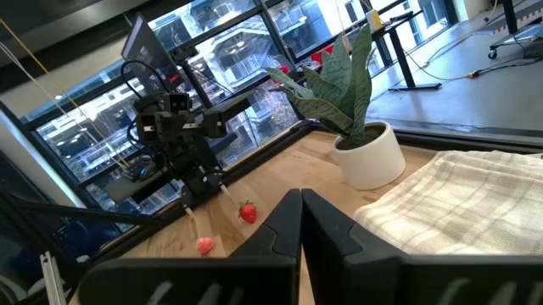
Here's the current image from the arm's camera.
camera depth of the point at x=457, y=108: 2.38 m
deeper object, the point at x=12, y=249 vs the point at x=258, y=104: the point at x=258, y=104
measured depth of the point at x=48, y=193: 2.99 m
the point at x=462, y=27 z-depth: 4.25 m
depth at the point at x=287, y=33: 3.61 m
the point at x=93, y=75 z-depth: 2.99 m
